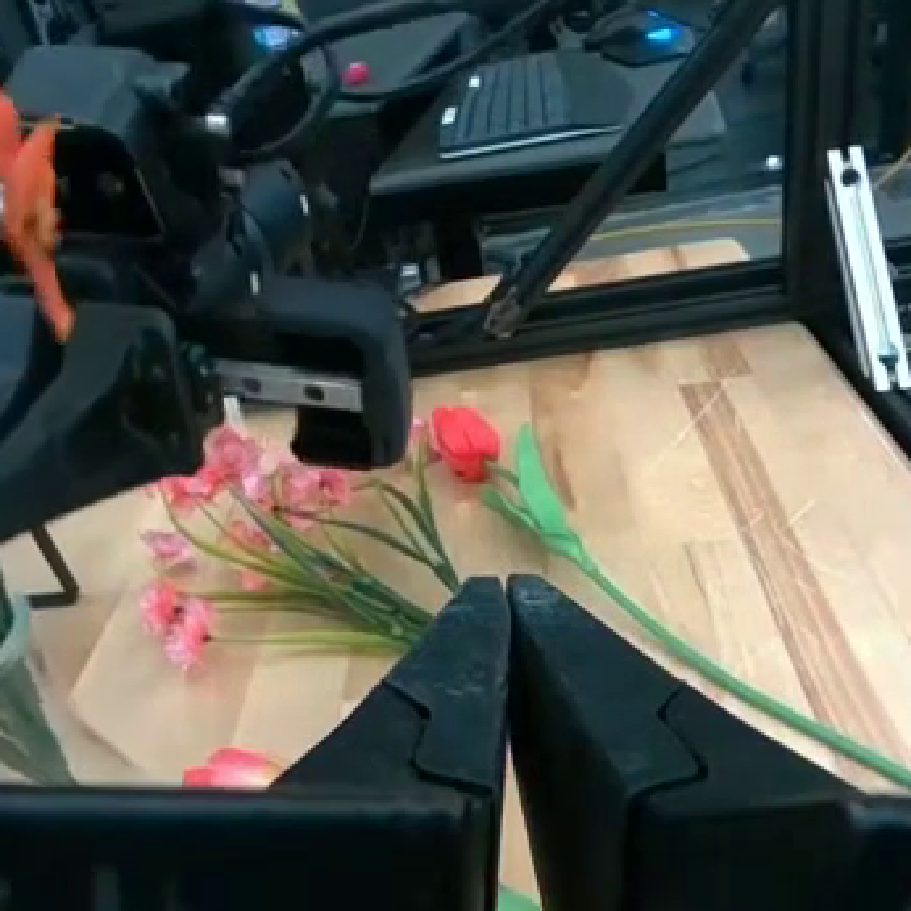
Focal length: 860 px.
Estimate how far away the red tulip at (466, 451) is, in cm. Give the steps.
True size ≈ 4.3 cm
Opposite edges: (466, 409), (466, 480)
Apparent size = 480 − 409 = 71 px
Depth = focal length × true size / apparent size = 860 × 4.3 / 71 = 52.1 cm
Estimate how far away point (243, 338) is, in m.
0.254
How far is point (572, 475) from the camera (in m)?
0.486
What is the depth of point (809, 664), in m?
0.341
